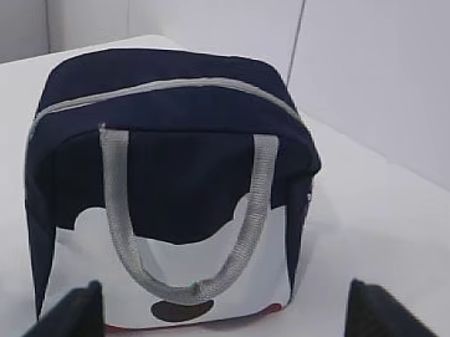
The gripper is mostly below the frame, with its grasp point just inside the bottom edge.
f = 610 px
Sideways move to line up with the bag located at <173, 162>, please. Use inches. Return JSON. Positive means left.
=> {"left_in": 1.2}
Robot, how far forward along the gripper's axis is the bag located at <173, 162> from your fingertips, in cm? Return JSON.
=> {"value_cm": 31.3}
